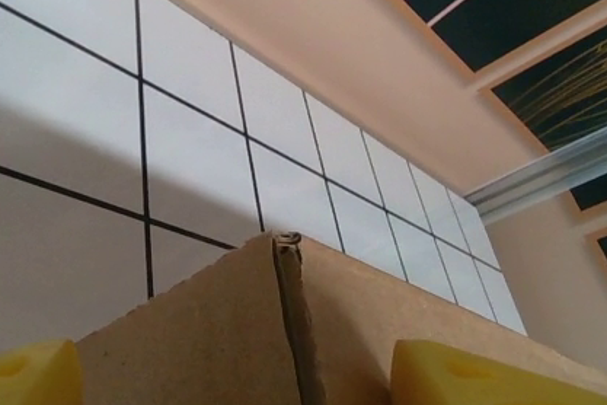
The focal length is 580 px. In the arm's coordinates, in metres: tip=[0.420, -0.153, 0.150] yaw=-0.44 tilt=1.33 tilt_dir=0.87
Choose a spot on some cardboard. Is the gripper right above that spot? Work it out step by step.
Cardboard: at (236, 389)
Where the gripper would land: (231, 369)
Gap right in the picture: about 0.002 m
Gap up in the picture: about -0.004 m
Picture right, in the arm's axes = (cos(yaw), sin(yaw)) = (cos(-0.44), sin(-0.44)) = (0.905, -0.426)
Picture up, in the arm's axes = (-sin(yaw), cos(yaw)) = (0.426, 0.905)
Move = gap right * picture right + gap up * picture up = 0.002 * (0.905, -0.426) + (-0.004) * (0.426, 0.905) = (0.000, -0.004) m
Target = tip + move = (0.420, -0.153) + (0.000, -0.004) = (0.420, -0.157) m
Distance to move = sqrt(0.000^2 + (-0.004)^2) = 0.004 m
Lined up (within 0.02 m)? 0.004 < 0.02, so yes
